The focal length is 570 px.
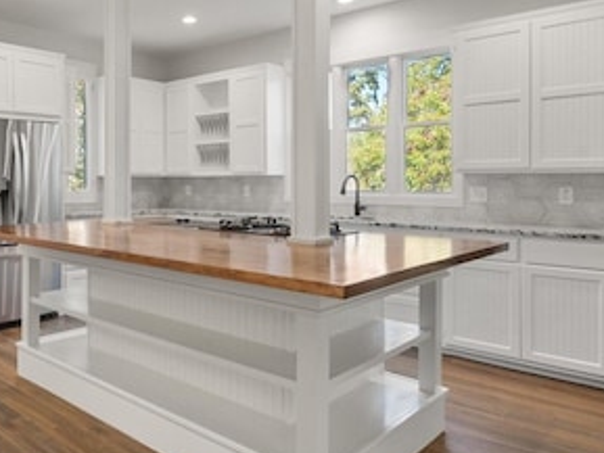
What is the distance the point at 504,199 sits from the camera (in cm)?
467

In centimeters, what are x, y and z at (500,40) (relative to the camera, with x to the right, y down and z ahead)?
(131, -131, 431)

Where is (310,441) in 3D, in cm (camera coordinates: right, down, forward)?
(0, 73, 206)

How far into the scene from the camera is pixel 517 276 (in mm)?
4105

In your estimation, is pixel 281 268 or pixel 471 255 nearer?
pixel 281 268

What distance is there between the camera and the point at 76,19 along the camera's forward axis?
4.95m

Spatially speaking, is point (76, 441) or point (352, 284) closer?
point (352, 284)

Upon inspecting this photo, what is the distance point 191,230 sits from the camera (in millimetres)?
3118

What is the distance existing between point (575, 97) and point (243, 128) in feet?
9.08

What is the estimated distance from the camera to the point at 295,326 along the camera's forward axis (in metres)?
2.25

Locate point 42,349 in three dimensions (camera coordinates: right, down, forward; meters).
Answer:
(-1.55, 0.74, 3.19)

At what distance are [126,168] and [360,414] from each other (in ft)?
6.30

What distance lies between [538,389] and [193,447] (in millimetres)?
2294

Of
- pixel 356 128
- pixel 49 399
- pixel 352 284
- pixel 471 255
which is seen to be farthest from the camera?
pixel 356 128

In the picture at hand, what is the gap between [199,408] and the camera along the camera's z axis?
253cm

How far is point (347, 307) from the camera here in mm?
2417

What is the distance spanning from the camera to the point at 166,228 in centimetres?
315

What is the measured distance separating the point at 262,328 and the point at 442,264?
770 mm

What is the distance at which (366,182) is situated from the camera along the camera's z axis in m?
5.32

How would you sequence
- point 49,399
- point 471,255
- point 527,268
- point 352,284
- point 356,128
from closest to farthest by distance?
point 352,284
point 471,255
point 49,399
point 527,268
point 356,128

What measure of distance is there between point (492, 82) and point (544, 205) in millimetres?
950

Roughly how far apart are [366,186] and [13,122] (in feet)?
10.2
